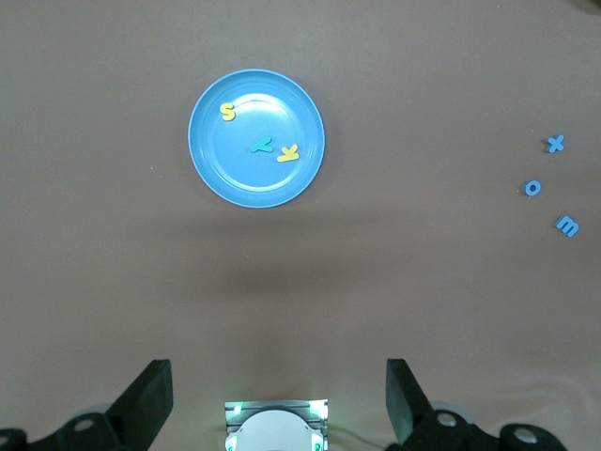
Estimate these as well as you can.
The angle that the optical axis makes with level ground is 74°.
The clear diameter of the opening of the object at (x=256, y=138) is 19 centimeters.
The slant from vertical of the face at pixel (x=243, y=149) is 88°.
